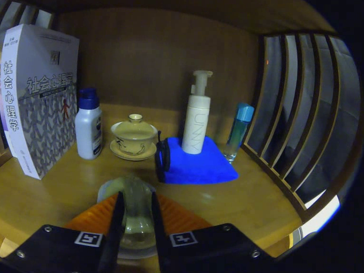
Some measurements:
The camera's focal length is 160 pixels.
How far away does the cloth at pixel (197, 167) sit from the point where this was shot? Answer in inches.
10 inches
Check whether the distance from the camera to the point at (221, 105) is below 10 inches.
No
Which is closer to the camera if you compare the point at (187, 171) and the point at (44, 114)?
The point at (44, 114)
How far back from the lens is the countertop at pixel (57, 189)? Answer in inches.
6 inches
